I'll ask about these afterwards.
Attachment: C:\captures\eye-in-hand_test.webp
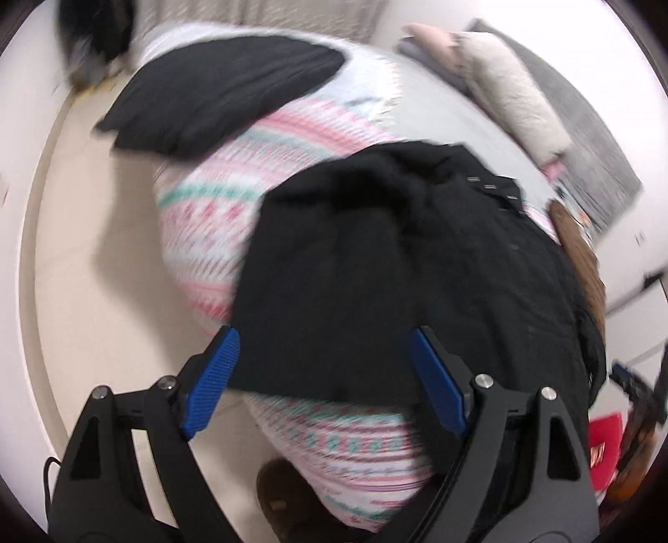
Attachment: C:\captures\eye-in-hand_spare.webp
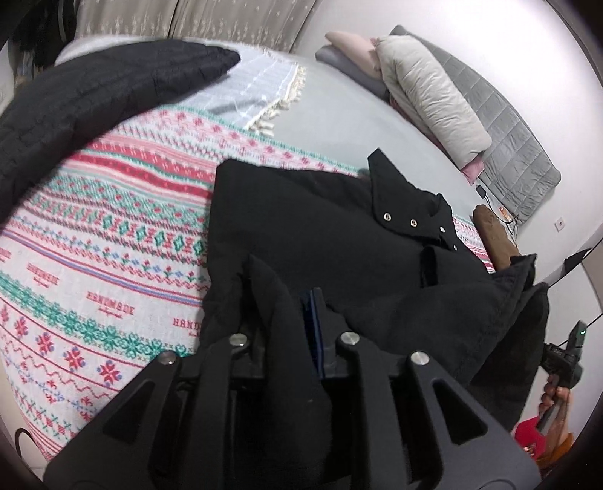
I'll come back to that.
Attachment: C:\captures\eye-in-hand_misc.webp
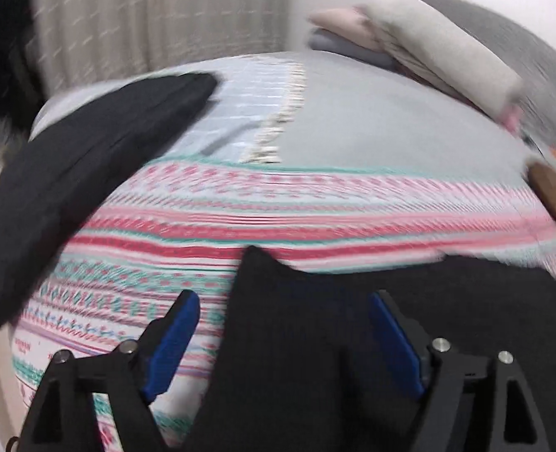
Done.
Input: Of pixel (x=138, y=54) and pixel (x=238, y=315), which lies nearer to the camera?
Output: pixel (x=238, y=315)
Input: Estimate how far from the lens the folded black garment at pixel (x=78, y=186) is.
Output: 213 mm
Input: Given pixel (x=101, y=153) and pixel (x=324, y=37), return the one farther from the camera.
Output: pixel (x=324, y=37)
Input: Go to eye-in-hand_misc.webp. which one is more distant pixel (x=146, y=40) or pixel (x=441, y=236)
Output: pixel (x=146, y=40)
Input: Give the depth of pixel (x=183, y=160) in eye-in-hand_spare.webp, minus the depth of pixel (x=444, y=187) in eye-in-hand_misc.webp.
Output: -104 mm
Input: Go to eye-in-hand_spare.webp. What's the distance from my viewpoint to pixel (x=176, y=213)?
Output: 189 mm
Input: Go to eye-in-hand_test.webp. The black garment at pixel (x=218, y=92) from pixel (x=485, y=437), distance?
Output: 421 mm
